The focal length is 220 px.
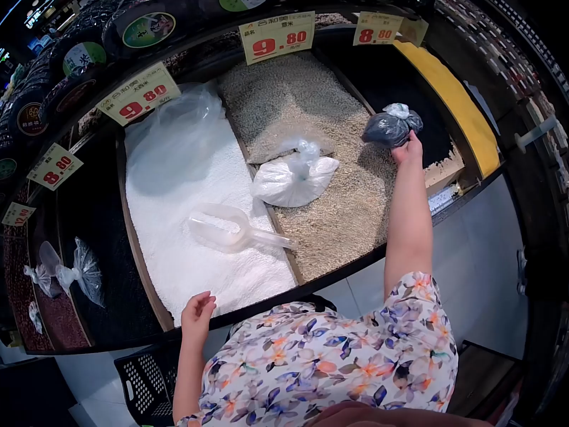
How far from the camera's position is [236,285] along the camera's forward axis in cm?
52.3

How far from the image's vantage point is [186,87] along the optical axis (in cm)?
48.6

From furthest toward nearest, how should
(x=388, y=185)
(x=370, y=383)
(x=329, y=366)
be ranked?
(x=388, y=185)
(x=329, y=366)
(x=370, y=383)

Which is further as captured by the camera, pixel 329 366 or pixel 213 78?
pixel 213 78

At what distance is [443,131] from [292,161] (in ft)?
2.313

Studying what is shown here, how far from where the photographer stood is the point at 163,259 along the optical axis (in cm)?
52.7

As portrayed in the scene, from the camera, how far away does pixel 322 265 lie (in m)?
0.551

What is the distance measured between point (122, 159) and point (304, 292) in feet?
2.391

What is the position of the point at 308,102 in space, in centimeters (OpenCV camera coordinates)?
(7.8, -34.2, 60.9)

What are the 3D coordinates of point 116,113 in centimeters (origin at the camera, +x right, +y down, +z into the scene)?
(-46.8, -29.3, 43.3)

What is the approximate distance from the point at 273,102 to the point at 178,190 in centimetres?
37.5

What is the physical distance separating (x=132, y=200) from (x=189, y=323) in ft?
1.418

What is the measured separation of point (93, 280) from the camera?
46.7 centimetres

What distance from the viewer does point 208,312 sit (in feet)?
1.263

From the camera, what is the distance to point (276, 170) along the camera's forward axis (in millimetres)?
490

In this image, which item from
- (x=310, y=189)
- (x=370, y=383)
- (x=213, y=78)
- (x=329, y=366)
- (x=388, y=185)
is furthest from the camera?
(x=213, y=78)

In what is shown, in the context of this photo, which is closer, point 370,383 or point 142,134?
point 370,383

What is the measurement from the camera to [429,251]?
340mm

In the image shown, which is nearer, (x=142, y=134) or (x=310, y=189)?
(x=310, y=189)

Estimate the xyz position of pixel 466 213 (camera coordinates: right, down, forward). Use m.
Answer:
(1.418, -0.021, 1.250)

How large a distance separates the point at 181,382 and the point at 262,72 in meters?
0.843

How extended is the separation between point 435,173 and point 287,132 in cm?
54.4

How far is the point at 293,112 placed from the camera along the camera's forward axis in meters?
0.583
